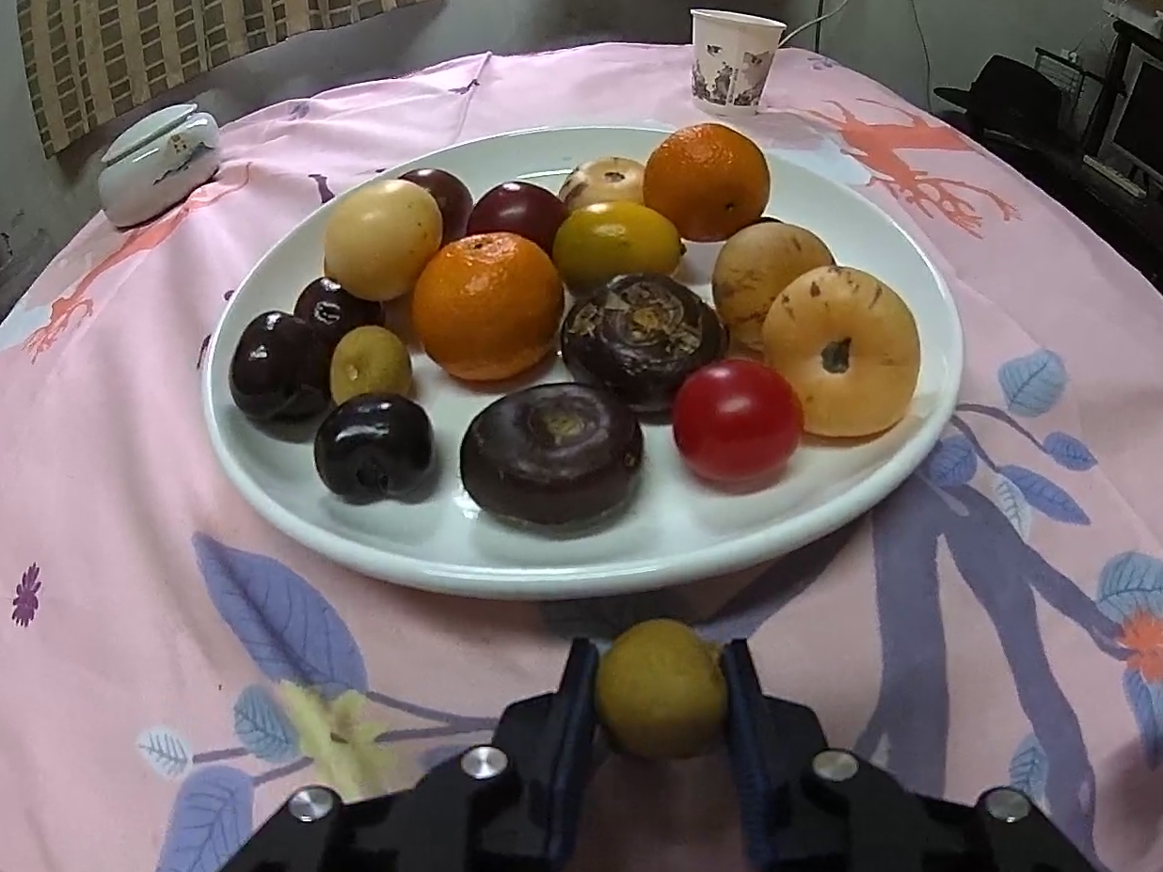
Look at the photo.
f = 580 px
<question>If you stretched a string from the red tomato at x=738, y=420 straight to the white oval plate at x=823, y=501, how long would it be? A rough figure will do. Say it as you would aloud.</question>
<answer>Three centimetres.</answer>
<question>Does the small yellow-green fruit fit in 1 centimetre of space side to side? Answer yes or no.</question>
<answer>No.</answer>
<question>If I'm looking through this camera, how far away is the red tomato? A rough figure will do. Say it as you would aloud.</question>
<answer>Thirteen centimetres.</answer>
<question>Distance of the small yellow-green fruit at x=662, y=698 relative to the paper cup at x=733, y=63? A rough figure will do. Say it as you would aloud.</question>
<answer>Forty-three centimetres.</answer>
